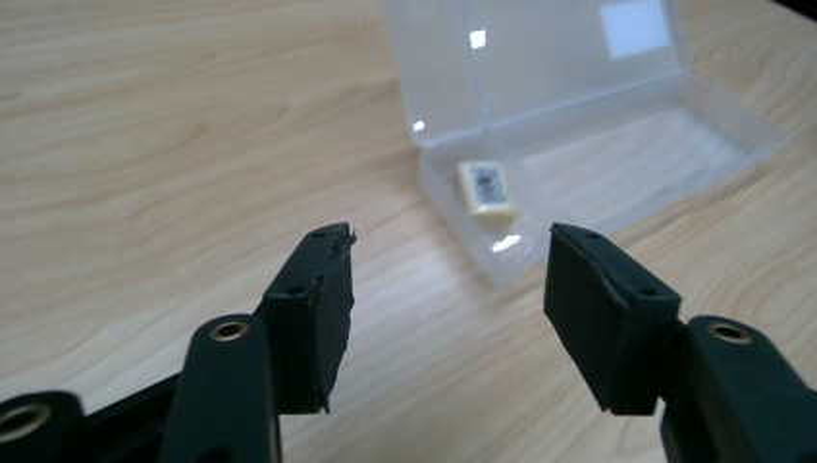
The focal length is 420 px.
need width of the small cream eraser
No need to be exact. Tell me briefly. Maybe 2cm.
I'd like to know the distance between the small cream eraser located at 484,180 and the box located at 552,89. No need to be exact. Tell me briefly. It's about 7cm.
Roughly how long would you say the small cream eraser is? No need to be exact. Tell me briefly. 3cm.
